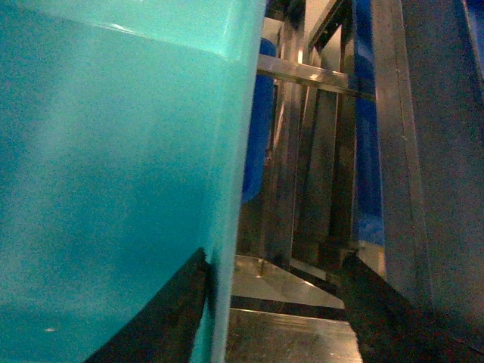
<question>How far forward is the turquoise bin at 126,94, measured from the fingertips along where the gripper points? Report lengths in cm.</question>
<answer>The turquoise bin at 126,94 is 11.0 centimetres ahead.</answer>
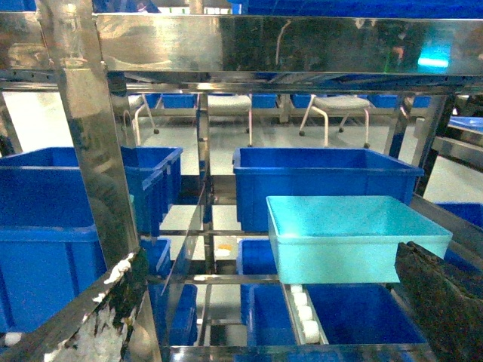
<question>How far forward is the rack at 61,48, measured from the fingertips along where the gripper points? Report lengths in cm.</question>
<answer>The rack at 61,48 is 16.1 centimetres ahead.</answer>
